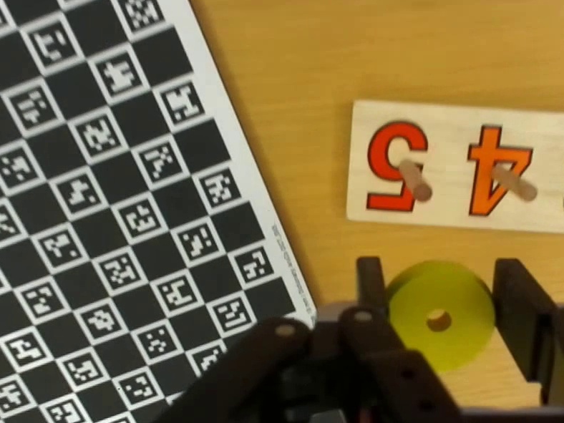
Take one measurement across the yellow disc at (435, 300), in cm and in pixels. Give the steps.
Physical size ≈ 3.5 cm
Endpoints: (413, 266), (473, 357)
Apparent size = √((473 - 413)² + (357 - 266)²) = 109 px
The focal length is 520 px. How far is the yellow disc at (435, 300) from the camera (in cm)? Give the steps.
Depth = focal length · physical size / apparent size = 520 · 3.5 / 109 = 16.7 cm
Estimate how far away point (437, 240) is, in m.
0.258
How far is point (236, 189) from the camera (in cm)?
24.1
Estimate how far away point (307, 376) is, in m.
0.115
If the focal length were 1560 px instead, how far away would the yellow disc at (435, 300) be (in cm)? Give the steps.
Depth = focal length · physical size / apparent size = 1560 · 3.5 / 109 = 50.1 cm
